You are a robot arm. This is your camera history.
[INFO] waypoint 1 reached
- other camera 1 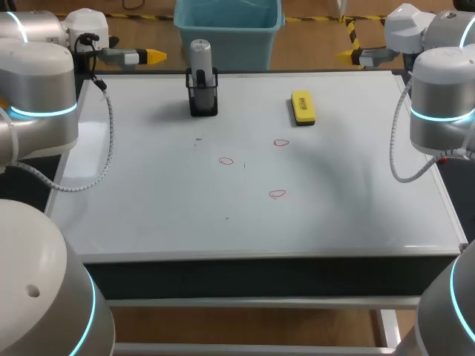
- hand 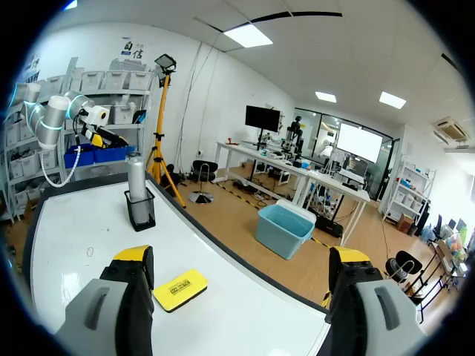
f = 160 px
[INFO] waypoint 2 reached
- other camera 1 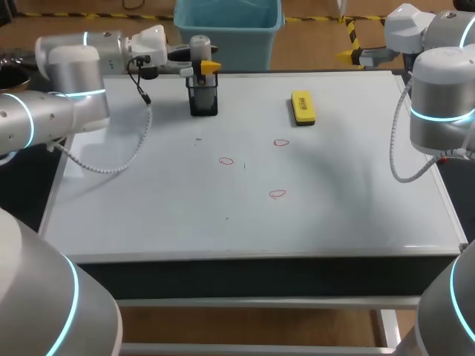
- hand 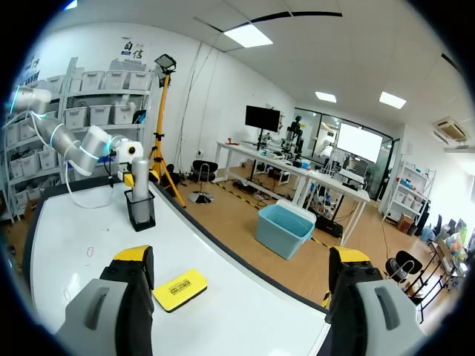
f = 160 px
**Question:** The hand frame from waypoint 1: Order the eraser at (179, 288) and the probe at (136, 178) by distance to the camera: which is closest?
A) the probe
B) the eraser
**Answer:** B) the eraser

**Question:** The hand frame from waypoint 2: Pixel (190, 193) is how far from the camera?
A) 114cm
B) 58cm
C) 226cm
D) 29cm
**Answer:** C) 226cm

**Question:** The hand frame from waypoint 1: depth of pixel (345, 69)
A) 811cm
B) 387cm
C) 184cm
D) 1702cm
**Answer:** C) 184cm

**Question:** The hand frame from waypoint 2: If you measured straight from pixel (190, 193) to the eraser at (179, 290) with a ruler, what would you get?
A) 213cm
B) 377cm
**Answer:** A) 213cm

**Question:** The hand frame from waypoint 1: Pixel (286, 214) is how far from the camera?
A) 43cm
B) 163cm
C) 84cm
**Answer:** B) 163cm

